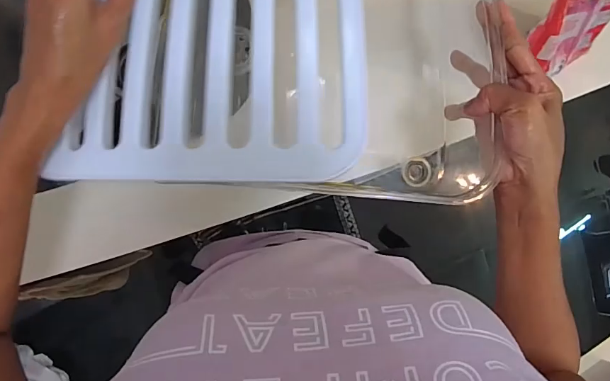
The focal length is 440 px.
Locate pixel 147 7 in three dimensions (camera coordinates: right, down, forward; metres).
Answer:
(-0.106, -0.124, 0.263)

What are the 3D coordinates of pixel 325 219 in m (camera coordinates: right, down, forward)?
(0.061, 0.086, 1.312)

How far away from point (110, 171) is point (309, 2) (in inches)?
6.57

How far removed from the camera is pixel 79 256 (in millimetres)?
434

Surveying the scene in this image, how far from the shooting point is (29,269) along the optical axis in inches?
16.73

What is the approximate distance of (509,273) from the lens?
0.310 meters

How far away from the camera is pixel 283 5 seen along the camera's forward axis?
260mm

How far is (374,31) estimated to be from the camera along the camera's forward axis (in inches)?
18.29

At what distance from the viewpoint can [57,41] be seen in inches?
8.16

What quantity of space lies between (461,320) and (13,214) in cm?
28.1

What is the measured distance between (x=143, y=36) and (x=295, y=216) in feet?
3.455

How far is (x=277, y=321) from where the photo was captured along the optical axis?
0.233m

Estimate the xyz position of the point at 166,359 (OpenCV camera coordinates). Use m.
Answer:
(-0.071, 0.090, 0.209)

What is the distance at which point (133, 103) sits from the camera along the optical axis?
260 millimetres

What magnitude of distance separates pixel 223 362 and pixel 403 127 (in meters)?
0.336

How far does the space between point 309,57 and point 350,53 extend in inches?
1.01

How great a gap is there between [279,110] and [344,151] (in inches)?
1.78

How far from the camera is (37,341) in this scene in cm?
120.0
